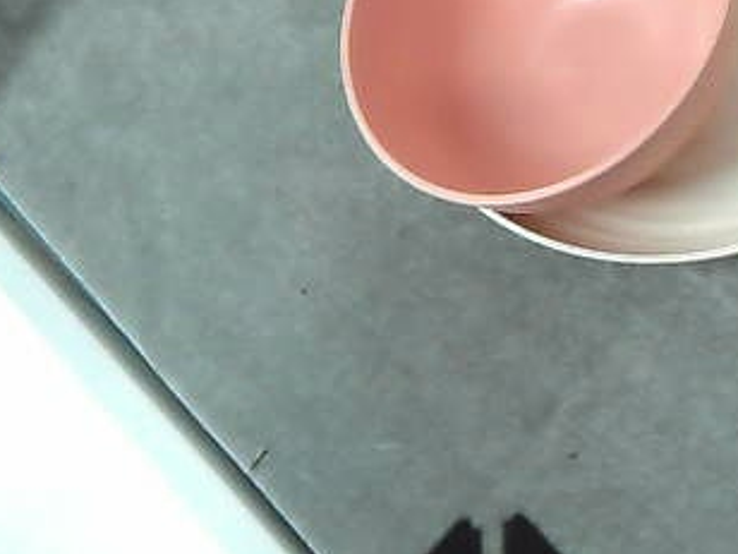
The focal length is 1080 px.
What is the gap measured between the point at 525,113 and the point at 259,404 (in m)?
0.136

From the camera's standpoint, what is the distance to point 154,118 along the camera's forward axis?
1.471ft

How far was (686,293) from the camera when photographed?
31.4 cm

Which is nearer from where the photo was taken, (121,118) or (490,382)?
(490,382)

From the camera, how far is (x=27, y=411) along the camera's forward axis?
43.7 cm

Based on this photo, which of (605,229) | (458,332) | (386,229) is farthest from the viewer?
(386,229)

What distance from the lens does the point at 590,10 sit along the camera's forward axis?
0.350m

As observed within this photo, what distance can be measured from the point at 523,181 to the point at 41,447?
0.721 feet

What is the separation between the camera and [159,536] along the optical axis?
0.388m

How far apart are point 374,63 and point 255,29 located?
11.4 cm

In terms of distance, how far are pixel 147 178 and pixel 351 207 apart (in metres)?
0.099

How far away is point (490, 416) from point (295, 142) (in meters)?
0.135

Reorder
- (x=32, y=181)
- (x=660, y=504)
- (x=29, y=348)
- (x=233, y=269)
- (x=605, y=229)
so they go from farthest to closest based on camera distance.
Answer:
(x=32, y=181) > (x=29, y=348) > (x=233, y=269) > (x=605, y=229) > (x=660, y=504)

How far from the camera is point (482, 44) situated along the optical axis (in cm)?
35.8

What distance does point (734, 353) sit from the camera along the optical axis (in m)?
0.301

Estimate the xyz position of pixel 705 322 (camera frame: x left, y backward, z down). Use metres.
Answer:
(-0.098, -0.308, 0.013)

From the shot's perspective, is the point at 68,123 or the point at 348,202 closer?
the point at 348,202

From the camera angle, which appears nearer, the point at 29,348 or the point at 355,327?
the point at 355,327

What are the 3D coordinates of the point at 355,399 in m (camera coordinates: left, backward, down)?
(0.004, -0.363, 0.041)

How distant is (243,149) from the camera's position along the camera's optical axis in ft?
1.378

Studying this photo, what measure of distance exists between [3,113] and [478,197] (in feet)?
0.916

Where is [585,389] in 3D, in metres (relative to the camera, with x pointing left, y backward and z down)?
(-0.066, -0.322, 0.034)

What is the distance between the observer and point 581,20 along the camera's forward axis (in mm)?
351
